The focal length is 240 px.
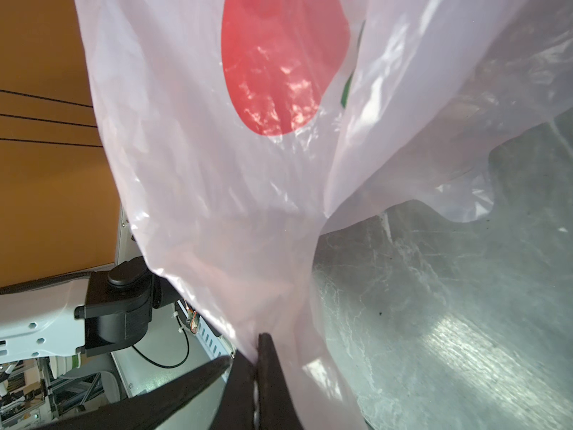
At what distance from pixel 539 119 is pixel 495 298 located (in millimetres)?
102

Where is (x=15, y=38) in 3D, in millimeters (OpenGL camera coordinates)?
(-400, 244, -306)

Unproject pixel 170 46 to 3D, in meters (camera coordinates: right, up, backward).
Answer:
(-0.047, 0.064, -0.091)

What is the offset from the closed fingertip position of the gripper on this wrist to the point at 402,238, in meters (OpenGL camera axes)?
(0.100, 0.032, -0.103)

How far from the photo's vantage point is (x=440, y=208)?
0.182m

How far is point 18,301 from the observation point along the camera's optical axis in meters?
0.221

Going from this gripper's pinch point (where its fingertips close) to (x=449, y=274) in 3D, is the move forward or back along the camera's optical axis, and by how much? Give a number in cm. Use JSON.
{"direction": "forward", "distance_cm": 8.8}

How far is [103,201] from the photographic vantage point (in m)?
0.508

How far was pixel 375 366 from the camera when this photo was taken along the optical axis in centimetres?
22.2

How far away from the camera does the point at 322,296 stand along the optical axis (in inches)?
9.65

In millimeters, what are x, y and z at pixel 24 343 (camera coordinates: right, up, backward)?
(-255, -118, -211)

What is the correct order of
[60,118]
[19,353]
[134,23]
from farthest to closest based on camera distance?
[60,118]
[19,353]
[134,23]

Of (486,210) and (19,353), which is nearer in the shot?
(486,210)

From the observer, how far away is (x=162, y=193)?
0.099 m

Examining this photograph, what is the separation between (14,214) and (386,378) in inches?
24.96

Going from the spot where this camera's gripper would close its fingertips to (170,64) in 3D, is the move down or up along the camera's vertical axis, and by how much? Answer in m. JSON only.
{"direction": "up", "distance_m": 0.106}

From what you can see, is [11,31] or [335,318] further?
[11,31]

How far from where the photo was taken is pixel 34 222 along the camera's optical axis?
0.427m

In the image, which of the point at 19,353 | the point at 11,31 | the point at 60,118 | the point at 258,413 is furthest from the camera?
the point at 60,118

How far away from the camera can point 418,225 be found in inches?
7.51

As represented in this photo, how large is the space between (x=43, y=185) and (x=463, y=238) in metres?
0.632

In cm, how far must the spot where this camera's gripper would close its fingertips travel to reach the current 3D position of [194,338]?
36.6

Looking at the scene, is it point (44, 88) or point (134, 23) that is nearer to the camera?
point (134, 23)

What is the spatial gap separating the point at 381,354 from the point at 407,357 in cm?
2.0

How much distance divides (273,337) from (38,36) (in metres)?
0.532

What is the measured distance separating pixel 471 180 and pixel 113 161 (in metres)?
0.206

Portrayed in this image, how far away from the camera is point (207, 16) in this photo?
8.7 centimetres
